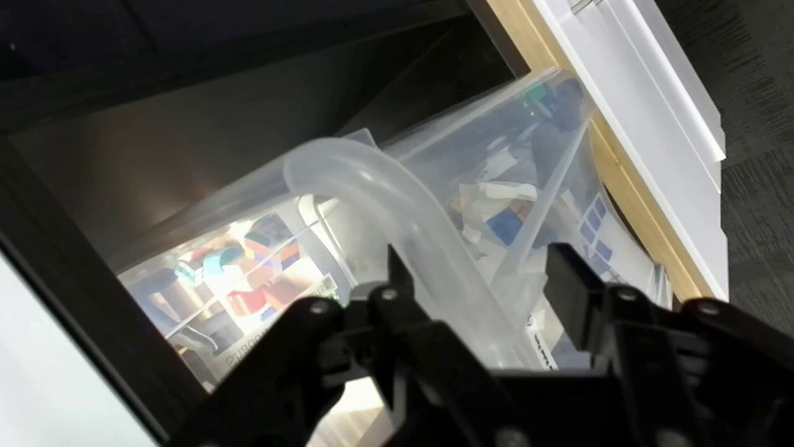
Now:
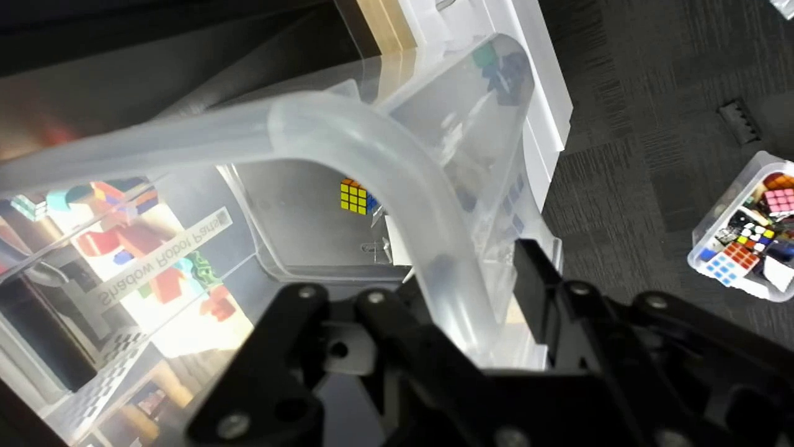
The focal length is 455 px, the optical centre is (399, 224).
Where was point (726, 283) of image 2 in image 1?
out of view
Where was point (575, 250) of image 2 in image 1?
[747, 281]
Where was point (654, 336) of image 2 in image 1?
on the gripper
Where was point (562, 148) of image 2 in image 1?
[723, 157]
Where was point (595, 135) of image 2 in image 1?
[751, 143]
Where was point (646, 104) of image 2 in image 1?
out of view
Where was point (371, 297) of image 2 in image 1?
on the gripper
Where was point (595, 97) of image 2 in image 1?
[744, 101]
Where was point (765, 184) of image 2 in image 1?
out of view
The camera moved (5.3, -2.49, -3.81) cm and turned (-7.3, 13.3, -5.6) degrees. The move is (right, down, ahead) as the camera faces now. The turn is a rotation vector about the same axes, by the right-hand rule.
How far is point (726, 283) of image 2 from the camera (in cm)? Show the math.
Same point in image 1: out of view, so can't triangulate
Depth ≈ 118.5 cm
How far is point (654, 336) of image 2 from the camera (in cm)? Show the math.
Same point in image 1: it moves with the camera, so can't triangulate
Depth ≈ 9.9 cm
